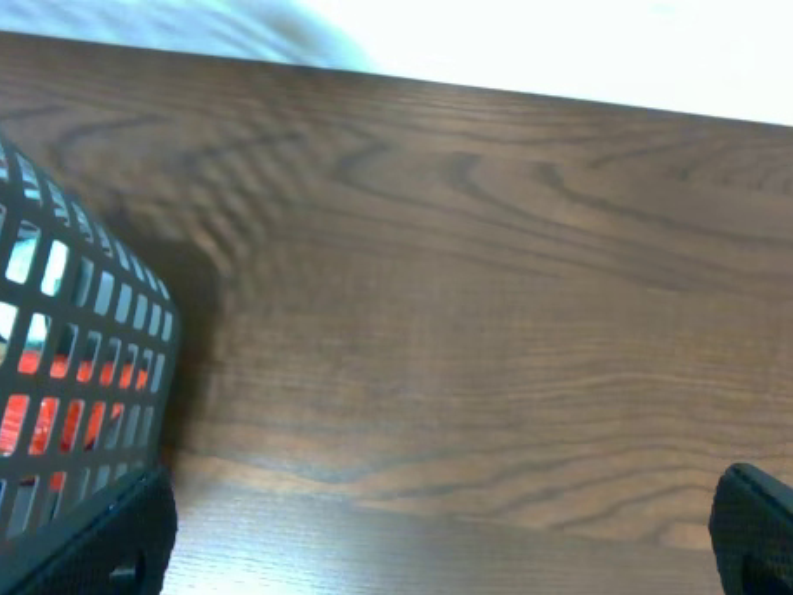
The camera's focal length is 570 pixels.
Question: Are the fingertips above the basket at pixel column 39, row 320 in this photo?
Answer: No.

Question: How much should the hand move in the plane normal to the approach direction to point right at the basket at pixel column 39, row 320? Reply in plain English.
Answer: The gripper should go 0.183 meters left and 0.036 meters down.

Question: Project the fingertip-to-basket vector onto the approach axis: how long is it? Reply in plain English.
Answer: 0.150 meters.

